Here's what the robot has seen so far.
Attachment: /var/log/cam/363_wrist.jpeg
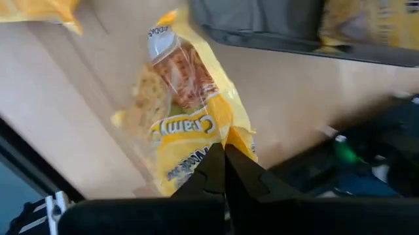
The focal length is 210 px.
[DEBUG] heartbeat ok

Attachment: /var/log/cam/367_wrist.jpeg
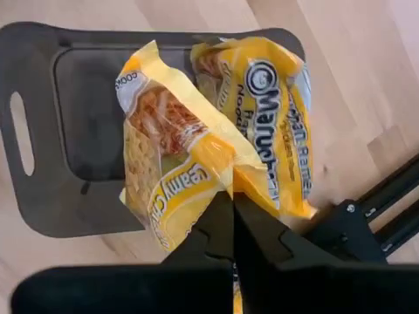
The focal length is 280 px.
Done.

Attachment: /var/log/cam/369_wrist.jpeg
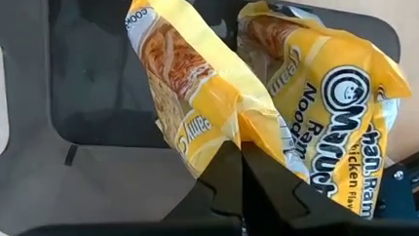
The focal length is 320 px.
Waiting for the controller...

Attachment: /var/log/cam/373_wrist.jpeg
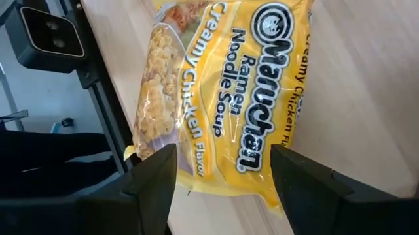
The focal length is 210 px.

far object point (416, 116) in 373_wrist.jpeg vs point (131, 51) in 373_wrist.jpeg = point (131, 51) in 373_wrist.jpeg
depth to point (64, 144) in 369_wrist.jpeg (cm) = 23.6
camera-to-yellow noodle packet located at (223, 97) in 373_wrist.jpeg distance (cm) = 13.1
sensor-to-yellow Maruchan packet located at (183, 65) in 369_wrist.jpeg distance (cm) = 11.5
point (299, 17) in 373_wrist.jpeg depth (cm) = 11.6
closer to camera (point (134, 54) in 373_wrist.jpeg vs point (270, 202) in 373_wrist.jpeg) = point (270, 202) in 373_wrist.jpeg
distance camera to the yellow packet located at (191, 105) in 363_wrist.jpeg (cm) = 11.3
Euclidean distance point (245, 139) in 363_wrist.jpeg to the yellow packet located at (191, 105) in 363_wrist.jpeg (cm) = 3.4
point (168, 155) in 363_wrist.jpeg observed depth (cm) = 12.5
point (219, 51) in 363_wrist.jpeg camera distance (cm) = 20.5
